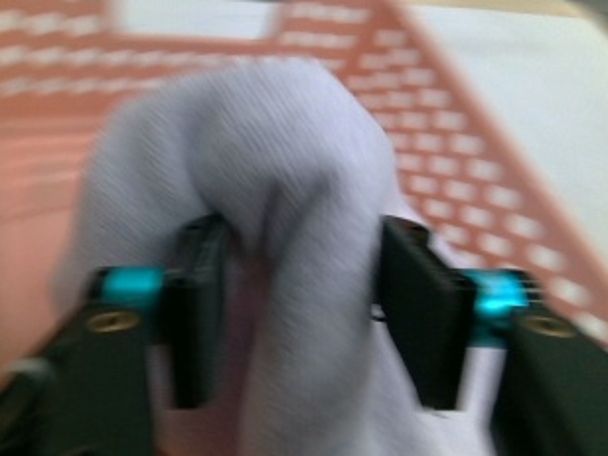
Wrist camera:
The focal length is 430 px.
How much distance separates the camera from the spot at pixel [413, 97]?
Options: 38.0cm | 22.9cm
22.9cm
